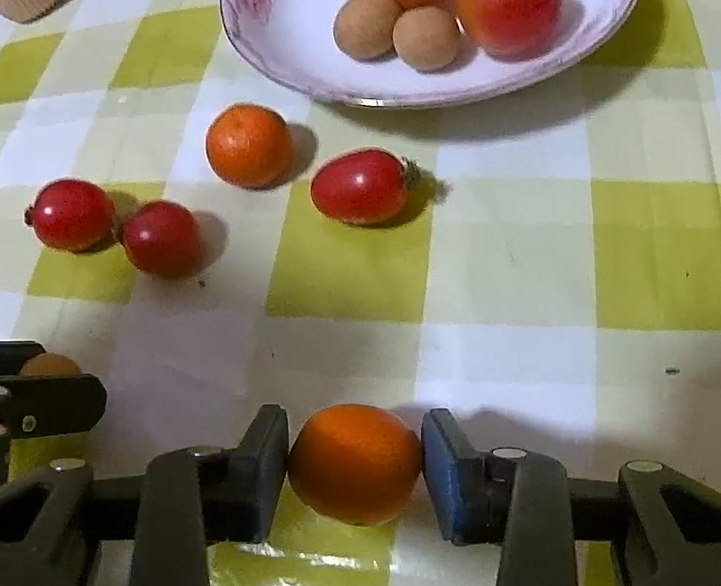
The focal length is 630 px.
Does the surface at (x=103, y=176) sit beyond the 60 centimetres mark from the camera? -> no
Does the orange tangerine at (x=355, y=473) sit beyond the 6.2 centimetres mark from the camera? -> yes
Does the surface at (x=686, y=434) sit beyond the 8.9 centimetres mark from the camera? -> yes
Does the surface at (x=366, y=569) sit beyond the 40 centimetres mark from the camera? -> no
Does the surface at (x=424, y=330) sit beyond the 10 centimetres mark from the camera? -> yes
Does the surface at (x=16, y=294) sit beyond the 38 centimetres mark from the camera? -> no
